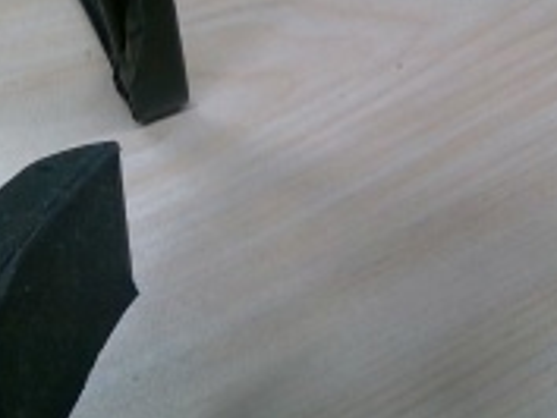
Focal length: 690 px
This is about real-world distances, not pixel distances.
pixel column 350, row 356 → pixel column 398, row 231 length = 2.9 cm
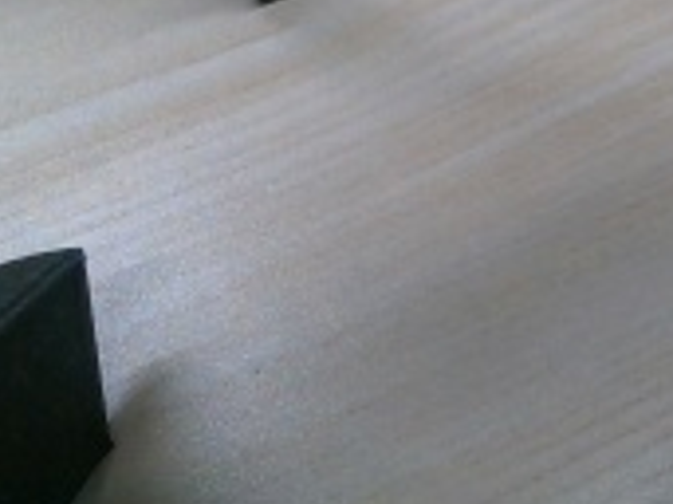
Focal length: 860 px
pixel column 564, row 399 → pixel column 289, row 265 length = 3.8 cm
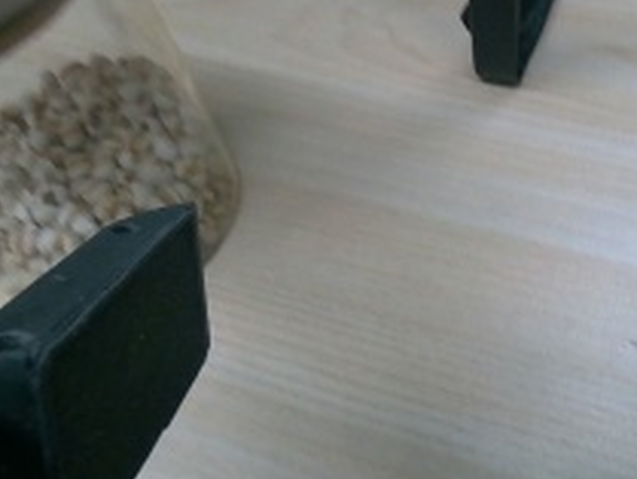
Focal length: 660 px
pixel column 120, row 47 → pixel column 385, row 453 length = 9.1 cm
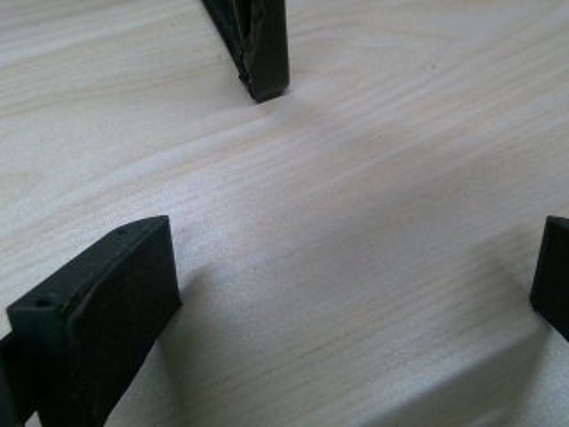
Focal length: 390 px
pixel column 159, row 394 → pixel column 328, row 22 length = 13.5 cm
